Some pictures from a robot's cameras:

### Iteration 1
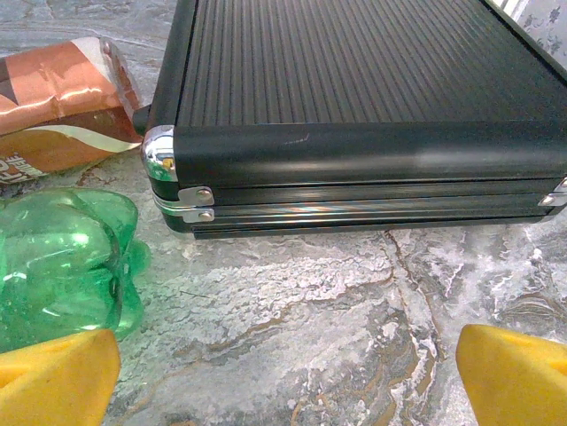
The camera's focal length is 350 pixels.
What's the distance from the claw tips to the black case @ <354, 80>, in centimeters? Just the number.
11.7


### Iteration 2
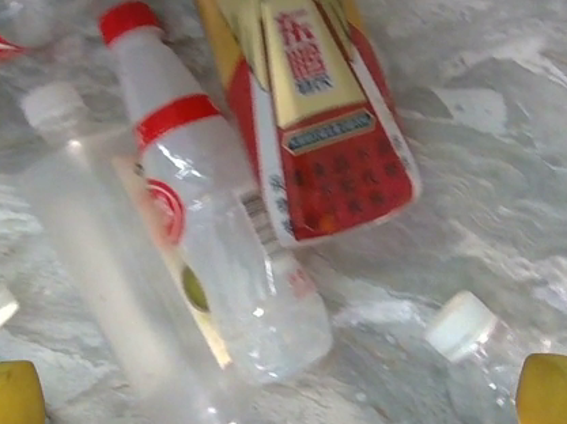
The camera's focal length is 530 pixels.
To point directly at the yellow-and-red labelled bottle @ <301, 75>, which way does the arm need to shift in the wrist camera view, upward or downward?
up

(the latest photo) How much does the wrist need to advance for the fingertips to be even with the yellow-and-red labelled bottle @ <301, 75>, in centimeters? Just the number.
13.6


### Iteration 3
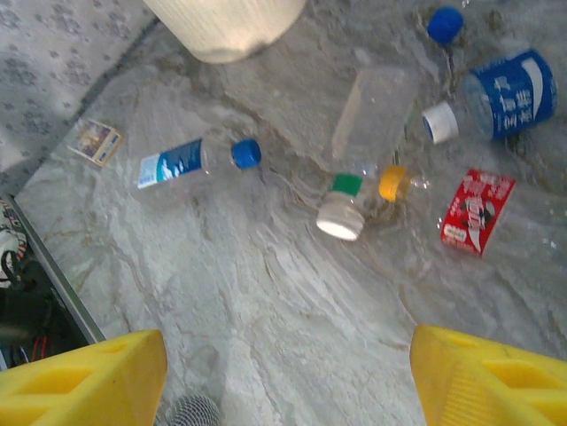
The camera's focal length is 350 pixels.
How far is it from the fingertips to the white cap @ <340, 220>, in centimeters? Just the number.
20.7


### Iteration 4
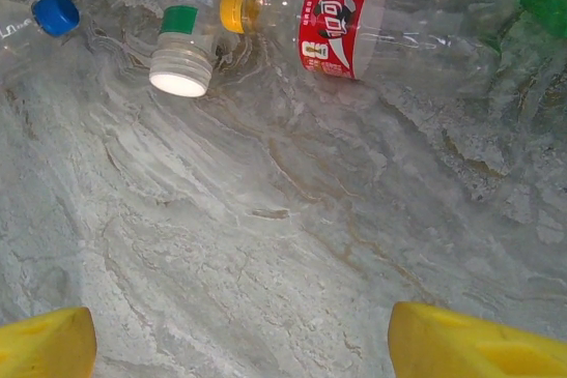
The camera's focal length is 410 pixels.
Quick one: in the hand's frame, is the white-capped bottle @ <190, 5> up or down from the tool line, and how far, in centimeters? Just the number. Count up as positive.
5.8

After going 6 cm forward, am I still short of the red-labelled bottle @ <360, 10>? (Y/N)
Y.

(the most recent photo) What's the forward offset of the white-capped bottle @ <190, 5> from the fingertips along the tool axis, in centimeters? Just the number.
21.0

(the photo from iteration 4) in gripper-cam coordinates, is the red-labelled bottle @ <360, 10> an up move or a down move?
up

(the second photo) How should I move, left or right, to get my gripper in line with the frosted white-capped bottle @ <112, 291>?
left

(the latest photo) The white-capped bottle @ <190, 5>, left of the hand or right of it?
left

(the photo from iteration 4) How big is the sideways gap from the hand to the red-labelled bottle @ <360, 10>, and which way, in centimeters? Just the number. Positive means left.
-6.1

